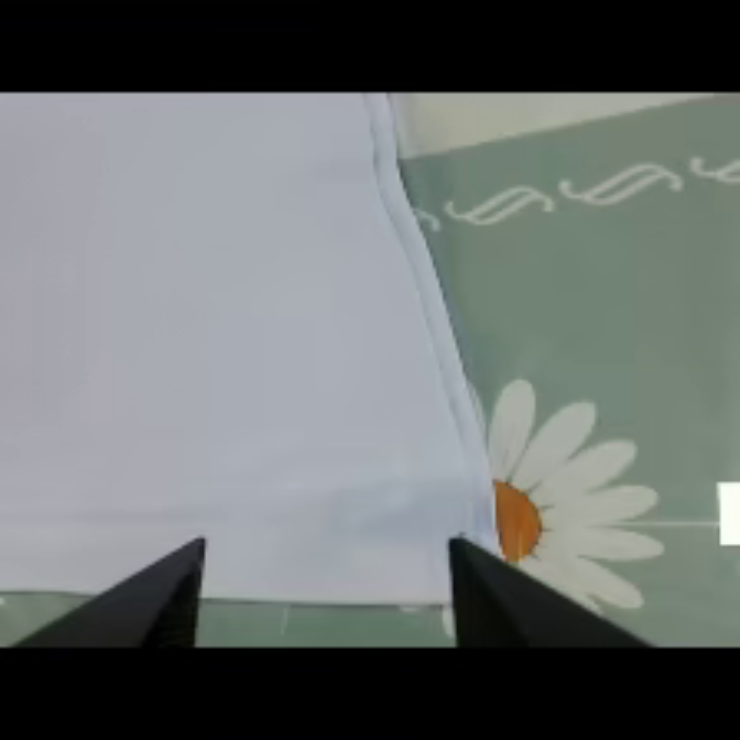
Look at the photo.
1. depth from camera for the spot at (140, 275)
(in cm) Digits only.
31.2
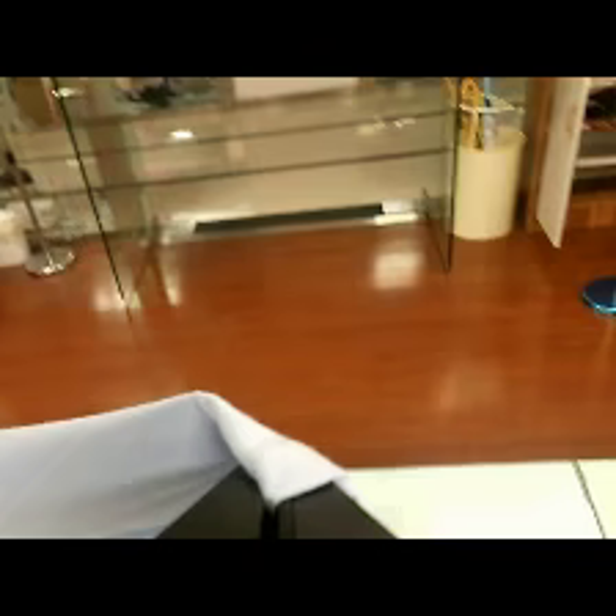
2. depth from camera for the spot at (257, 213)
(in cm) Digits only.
151.3
